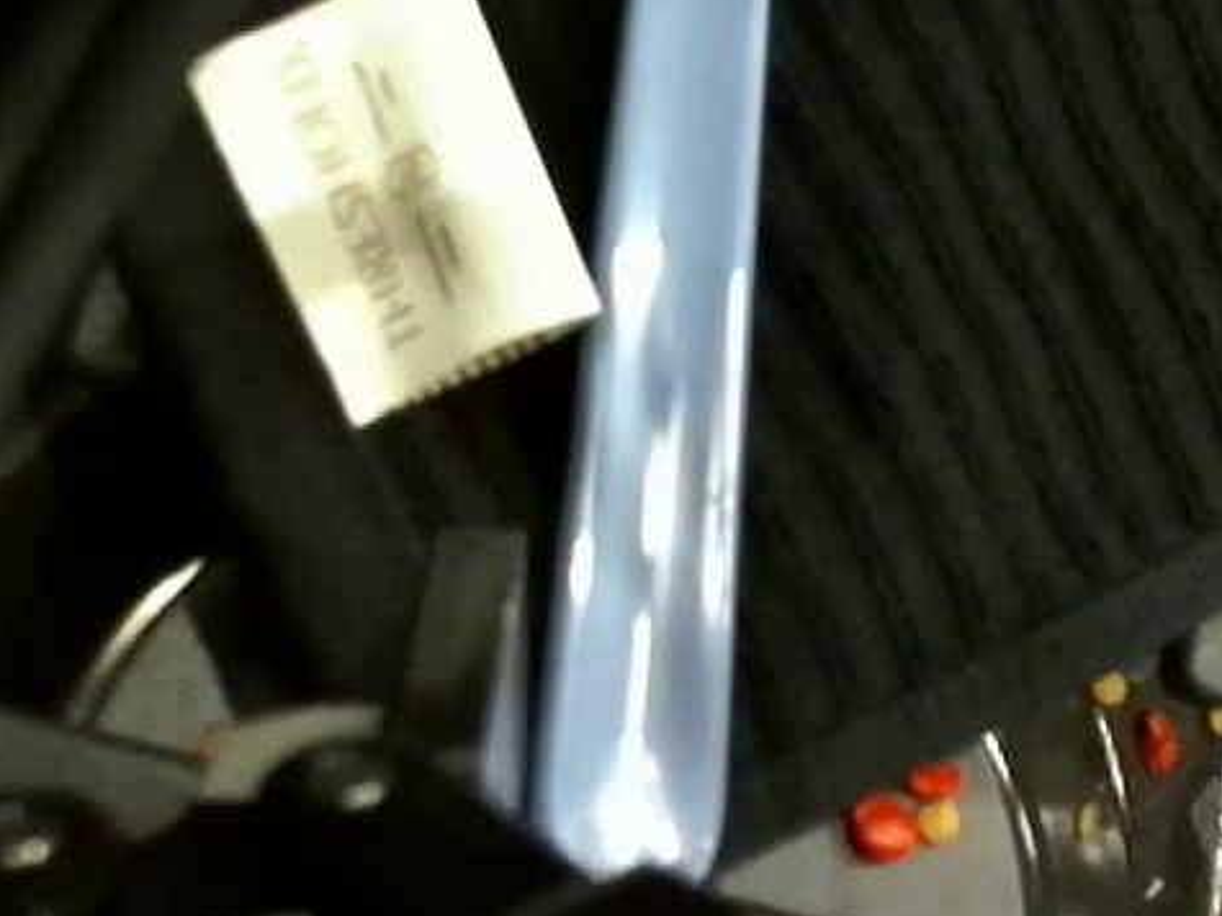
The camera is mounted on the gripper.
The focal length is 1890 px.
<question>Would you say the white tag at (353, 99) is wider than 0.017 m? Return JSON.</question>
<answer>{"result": true}</answer>
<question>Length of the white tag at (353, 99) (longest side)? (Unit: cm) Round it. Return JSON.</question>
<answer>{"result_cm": 4}</answer>
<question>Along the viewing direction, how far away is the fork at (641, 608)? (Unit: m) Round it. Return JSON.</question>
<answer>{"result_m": 0.18}</answer>
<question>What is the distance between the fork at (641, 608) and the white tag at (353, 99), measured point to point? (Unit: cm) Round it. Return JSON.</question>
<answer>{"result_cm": 6}</answer>
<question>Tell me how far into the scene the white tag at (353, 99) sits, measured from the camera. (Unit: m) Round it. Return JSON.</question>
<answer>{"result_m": 0.19}</answer>
